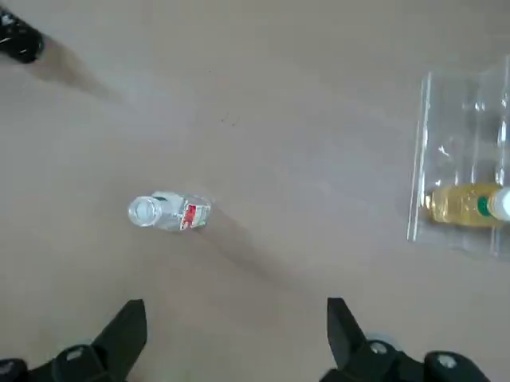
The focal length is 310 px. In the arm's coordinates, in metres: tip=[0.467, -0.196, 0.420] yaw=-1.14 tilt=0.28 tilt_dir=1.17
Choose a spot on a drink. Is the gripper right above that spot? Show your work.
Drink: at (170, 211)
Going straight down, the gripper lands at: (295, 241)
Gap right in the picture ≈ -0.171 m
Gap up in the picture ≈ 0.053 m
Picture right, in the arm's axes = (cos(yaw), sin(yaw)) = (cos(-1.14), sin(-1.14)) = (0.418, -0.909)
Picture up, in the arm's axes = (-sin(yaw), cos(yaw)) = (0.909, 0.418)
Move = gap right · picture right + gap up · picture up = -0.171 · (0.418, -0.909) + 0.053 · (0.909, 0.418) = (-0.023, 0.178) m
Goal = tip + move = (0.467, -0.196) + (-0.023, 0.178) = (0.444, -0.018) m
Length of the move = √((-0.023)² + 0.178²) = 0.179 m
Lined up (within 0.02 m)? 0.179 ≥ 0.02, so no
